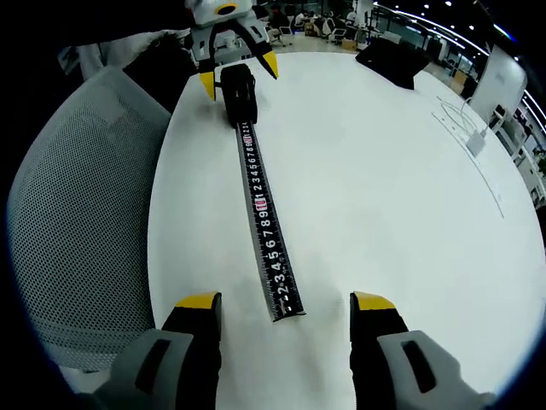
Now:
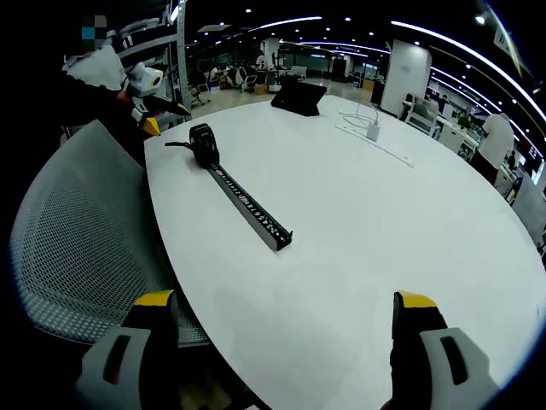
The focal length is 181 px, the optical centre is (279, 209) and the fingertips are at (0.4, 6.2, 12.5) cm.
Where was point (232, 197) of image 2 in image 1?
[248, 187]
